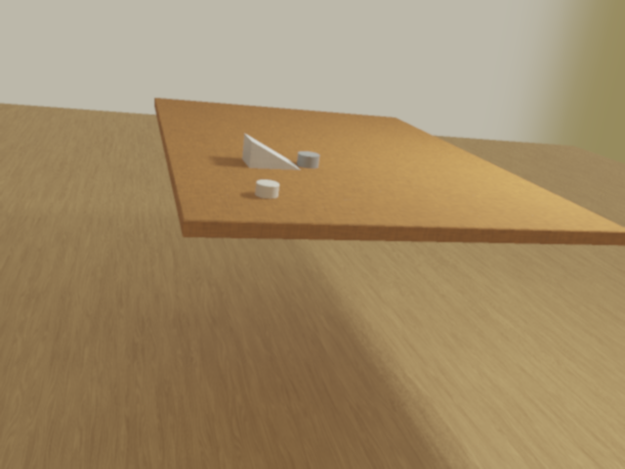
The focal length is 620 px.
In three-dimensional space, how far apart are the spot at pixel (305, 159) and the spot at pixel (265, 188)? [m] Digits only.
0.29
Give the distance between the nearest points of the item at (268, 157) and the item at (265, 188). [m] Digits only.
0.18
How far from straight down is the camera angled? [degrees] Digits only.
70
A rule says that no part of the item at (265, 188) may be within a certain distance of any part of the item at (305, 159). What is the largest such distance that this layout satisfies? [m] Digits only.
0.24
